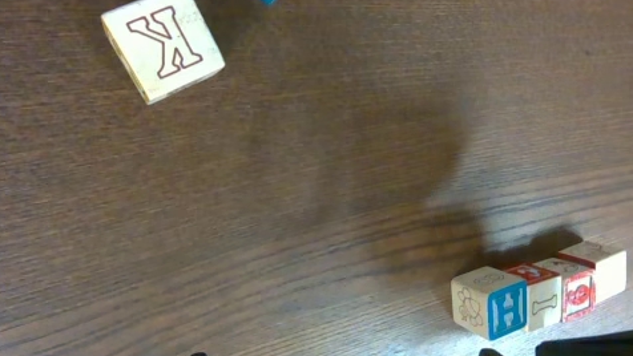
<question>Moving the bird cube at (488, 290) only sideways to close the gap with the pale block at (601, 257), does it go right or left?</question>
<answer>right</answer>
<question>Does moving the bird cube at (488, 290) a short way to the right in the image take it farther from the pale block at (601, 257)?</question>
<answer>no</answer>
